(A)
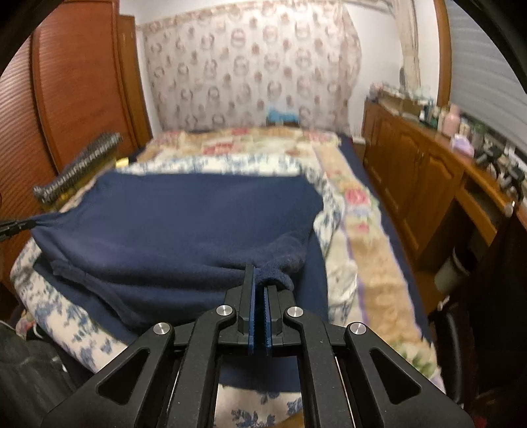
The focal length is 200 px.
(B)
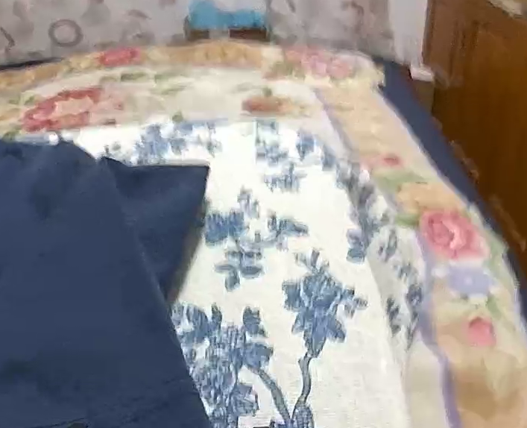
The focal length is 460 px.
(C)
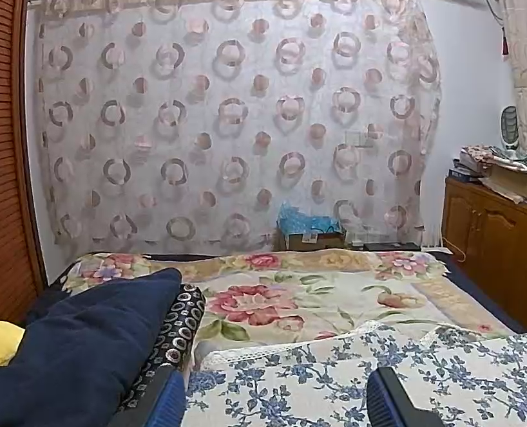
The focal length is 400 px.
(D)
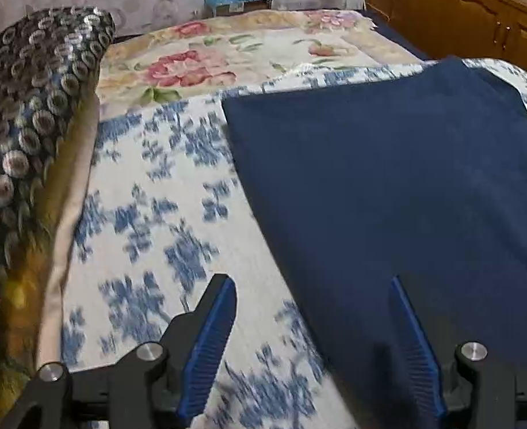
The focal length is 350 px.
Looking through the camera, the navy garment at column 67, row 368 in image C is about 26.8 cm away.
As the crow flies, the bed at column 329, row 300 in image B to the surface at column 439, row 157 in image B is 79.4 cm.
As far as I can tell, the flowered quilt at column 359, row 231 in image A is 61.2 cm from the camera.
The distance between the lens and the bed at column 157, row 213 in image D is 22.4 cm.
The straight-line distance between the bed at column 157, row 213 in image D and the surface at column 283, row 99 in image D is 14.9 cm.
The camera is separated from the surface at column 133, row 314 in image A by 15.2 cm.
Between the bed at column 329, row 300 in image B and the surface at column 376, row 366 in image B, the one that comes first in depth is the surface at column 376, row 366 in image B.
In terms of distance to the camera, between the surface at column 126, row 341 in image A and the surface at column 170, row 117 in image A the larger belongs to the surface at column 170, row 117 in image A.
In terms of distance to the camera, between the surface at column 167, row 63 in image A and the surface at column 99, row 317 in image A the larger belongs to the surface at column 167, row 63 in image A.
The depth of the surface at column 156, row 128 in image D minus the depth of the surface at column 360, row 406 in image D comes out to 15.0 cm.
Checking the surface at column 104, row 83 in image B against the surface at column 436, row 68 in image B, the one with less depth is the surface at column 104, row 83 in image B.
